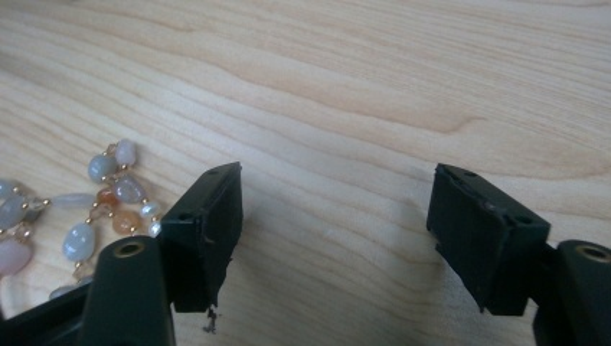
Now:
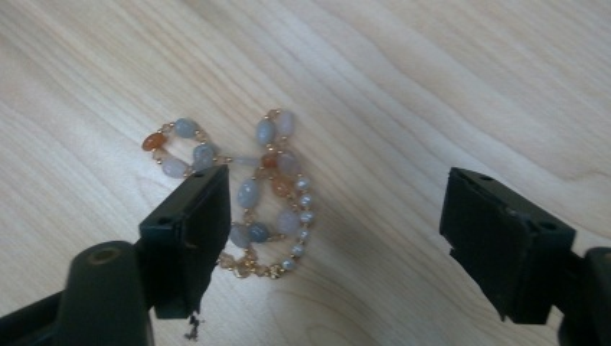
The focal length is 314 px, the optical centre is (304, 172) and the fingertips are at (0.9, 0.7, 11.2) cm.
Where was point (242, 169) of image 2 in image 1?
[70, 214]
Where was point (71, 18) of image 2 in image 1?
out of view
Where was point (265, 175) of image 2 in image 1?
[103, 212]
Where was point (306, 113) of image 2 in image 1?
[154, 140]
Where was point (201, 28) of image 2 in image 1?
[34, 92]
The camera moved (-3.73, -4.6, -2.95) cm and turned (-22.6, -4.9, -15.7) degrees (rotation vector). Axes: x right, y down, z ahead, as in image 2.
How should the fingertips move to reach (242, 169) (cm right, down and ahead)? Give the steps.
Match in image 1: (70, 214)
Lens distortion: small
Corrected for the turn = (70, 214) rotated by (22.6, 4.9, 15.7) degrees = (110, 28)
Disparity in y = 28 - 169 = -141 px
Pixels from centre = 28 - 172 = -144 px
Depth = (focal length * move down - pixels from centre * move ahead) / disparity = (314 * (-4.6) - (-144) * (-2.95)) / (-141) = (-1444.4 - 424.8) / (-141) = -1869.2 / (-141) = 13.3 cm
Right of the camera = (x - centre x) * depth / focal length = (242 - 304) * 13.3 / 314 = -2.6 cm
Down from the camera = (y - centre y) * depth / focal length = (169 - 172) * 13.3 / 314 = -0.1 cm
Offset = (right, down, depth) - fingertips = (-2.6, -0.1, 13.3) - (0.9, 0.7, 11.2) = (-3.5, -0.8, 2.1) cm
Between the fingers? no
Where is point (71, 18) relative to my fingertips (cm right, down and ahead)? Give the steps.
Match in image 1: out of view, so can't triangulate
Estimated depth ~ 14.4 cm
Right of the camera ~ -10.8 cm
Down from the camera ~ -7.2 cm
Offset = (right, down, depth) - fingertips = (-10.8, -7.2, 14.4) - (0.9, 0.7, 11.2) = (-11.7, -7.9, 3.2) cm
Between the fingers? no
